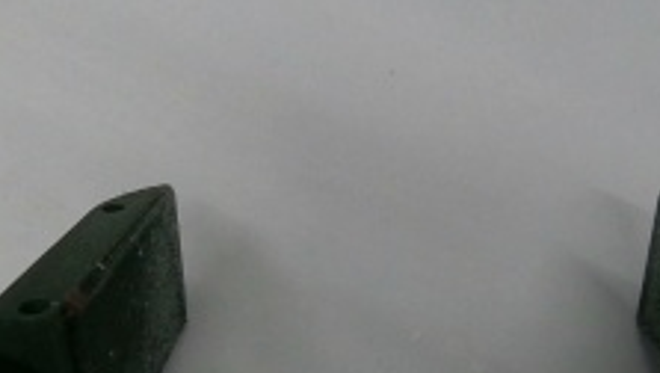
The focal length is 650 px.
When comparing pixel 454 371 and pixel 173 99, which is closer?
pixel 454 371

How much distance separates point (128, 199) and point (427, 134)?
5.9 centimetres

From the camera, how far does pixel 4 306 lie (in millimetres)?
61

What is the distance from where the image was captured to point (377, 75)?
12.8cm

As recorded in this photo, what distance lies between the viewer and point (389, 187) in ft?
0.381

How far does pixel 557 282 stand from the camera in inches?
4.22

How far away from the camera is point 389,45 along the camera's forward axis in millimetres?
132

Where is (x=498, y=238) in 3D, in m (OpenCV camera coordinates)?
(0.030, 0.009, 0.111)

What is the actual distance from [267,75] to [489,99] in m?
0.044

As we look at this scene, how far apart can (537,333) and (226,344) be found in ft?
0.165

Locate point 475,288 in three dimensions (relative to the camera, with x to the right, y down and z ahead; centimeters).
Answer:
(2.5, 1.7, 10.7)

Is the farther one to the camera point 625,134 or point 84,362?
point 625,134

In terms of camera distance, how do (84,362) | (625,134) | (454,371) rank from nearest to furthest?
1. (84,362)
2. (454,371)
3. (625,134)

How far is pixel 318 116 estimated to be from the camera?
12.4cm

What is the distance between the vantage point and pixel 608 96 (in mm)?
126

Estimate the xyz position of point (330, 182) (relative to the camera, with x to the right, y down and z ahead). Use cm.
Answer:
(0.0, -0.1, 11.7)

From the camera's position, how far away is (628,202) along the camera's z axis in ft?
0.375

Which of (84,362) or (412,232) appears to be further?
(412,232)

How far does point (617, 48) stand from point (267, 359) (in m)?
0.094

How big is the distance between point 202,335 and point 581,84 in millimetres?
87

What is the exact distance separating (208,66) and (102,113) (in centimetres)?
2.2

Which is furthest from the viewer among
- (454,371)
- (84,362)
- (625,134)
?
(625,134)

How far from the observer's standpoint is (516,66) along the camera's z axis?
12.9 centimetres
